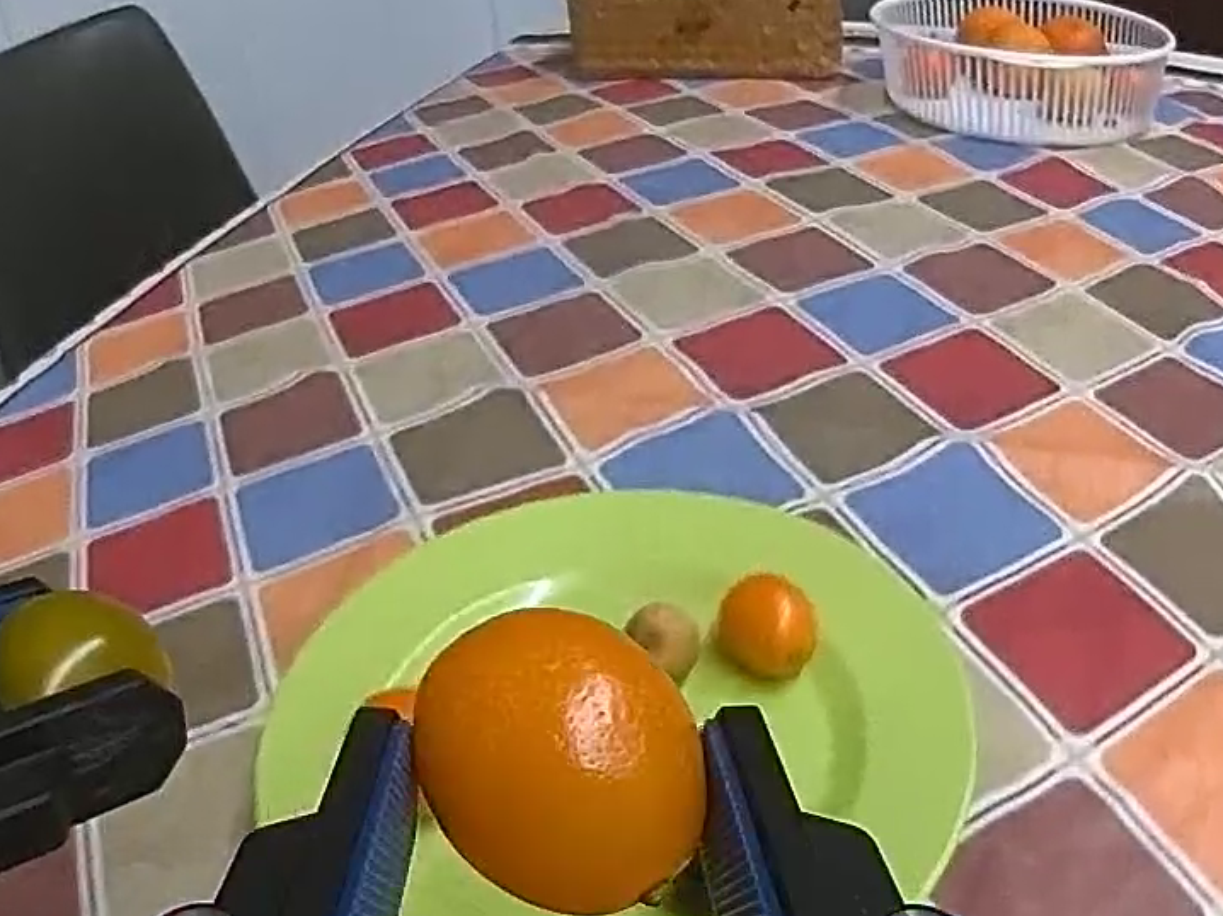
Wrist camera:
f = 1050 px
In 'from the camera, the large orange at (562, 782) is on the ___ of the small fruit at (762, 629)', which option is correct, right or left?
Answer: left
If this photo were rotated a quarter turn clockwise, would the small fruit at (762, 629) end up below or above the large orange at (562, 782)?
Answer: below
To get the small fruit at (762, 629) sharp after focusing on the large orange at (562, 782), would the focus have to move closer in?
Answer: no
